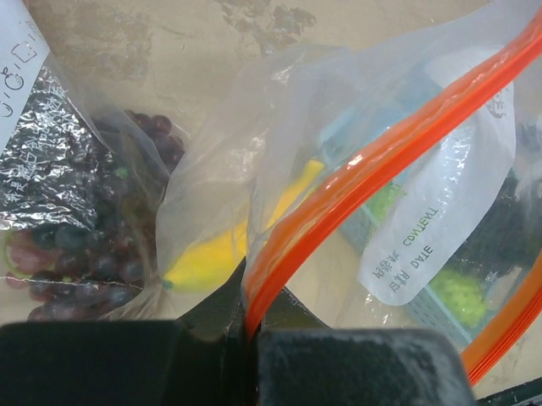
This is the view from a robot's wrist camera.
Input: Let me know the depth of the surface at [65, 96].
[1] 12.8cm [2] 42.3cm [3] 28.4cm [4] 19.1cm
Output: [4]
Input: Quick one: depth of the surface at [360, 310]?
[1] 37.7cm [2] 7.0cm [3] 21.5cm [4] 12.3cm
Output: [1]
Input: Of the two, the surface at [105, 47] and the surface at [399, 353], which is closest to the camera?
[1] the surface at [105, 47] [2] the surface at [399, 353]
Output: [2]
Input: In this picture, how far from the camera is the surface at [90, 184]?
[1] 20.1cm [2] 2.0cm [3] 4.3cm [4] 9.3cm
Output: [1]
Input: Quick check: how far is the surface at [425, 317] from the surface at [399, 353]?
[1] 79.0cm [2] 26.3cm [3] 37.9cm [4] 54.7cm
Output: [3]
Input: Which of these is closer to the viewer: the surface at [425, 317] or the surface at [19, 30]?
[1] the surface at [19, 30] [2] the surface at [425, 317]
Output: [1]
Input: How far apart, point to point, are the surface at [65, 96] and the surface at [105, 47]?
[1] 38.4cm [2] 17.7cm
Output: [2]
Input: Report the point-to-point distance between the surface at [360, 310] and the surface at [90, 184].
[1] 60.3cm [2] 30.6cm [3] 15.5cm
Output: [2]
